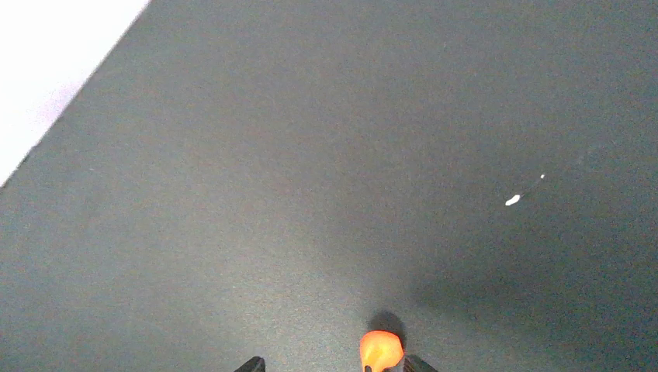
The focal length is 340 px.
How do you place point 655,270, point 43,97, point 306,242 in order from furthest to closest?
point 43,97, point 306,242, point 655,270

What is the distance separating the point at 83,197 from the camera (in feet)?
0.770

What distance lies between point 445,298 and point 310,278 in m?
0.060

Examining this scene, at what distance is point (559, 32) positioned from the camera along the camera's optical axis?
140 mm

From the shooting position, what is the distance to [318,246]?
0.159 meters

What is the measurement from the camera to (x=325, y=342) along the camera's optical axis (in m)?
0.148

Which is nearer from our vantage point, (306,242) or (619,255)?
(619,255)

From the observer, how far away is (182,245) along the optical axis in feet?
0.626

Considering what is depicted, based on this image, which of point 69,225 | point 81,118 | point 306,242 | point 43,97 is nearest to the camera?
point 306,242

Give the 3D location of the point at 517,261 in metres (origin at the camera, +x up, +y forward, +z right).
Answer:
(-0.028, 0.128, 0.073)

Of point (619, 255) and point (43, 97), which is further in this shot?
point (43, 97)

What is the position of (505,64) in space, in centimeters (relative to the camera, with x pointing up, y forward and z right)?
(5.4, 14.5, 7.9)

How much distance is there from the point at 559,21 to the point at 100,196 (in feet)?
0.914

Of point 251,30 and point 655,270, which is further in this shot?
point 251,30

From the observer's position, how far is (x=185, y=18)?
235 mm

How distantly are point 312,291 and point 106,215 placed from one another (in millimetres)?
156

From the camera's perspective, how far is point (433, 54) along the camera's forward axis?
6.26 inches

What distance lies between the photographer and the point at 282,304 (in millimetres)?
160

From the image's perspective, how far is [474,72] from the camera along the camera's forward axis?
0.491 ft

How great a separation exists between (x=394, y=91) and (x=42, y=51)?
0.329 meters

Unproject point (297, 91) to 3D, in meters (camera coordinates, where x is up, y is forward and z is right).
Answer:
(0.052, 0.184, -0.015)

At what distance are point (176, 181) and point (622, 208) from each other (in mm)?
214

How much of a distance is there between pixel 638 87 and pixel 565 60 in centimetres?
2.7
